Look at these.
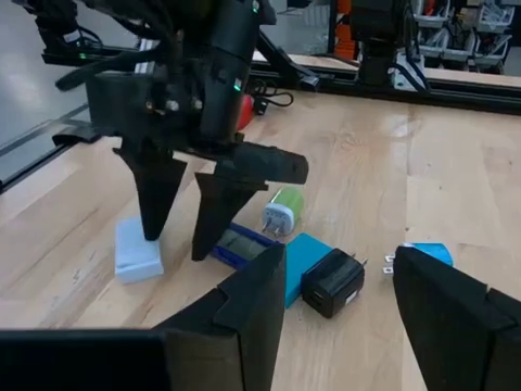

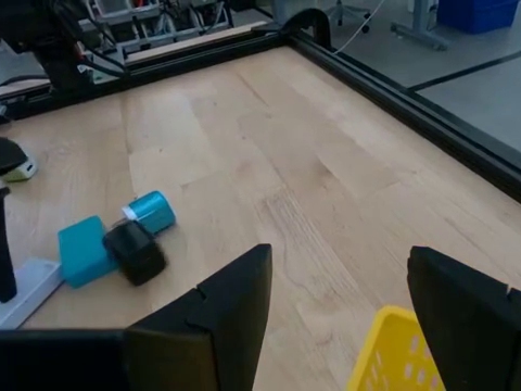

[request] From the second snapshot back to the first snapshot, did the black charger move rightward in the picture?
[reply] yes
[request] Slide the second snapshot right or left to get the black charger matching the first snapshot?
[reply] right
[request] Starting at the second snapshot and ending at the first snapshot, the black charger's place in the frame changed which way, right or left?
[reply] right
